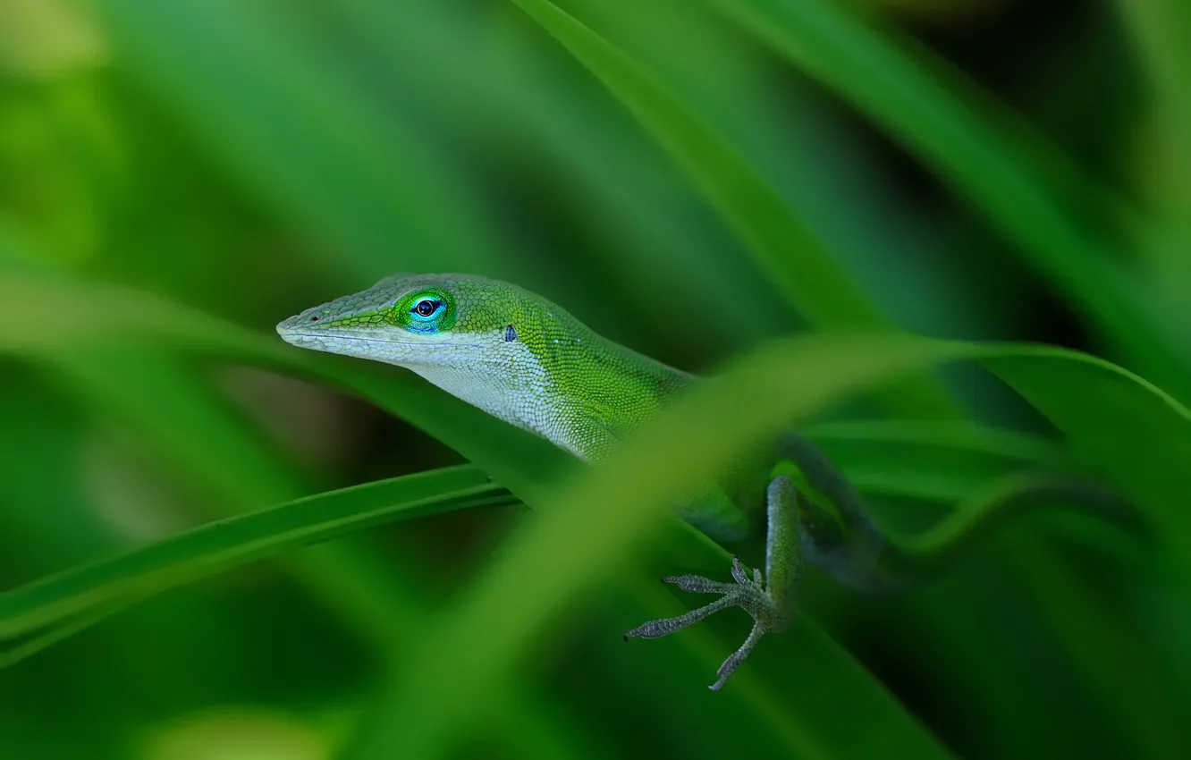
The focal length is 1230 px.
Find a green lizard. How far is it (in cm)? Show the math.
Location: (605, 411)
Opposite edges: (361, 292), (879, 584)
Apparent span = sqrt((879 - 361)^2 + (584 - 292)^2) = 595 px
Actual span ≈ 4.2 cm
Distance from the camera = focal length * actual span / apparent span = 1230 * 4.2 / 595 = 8.7 cm
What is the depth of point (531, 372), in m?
0.087
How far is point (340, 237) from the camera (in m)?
0.094
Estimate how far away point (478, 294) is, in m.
0.085
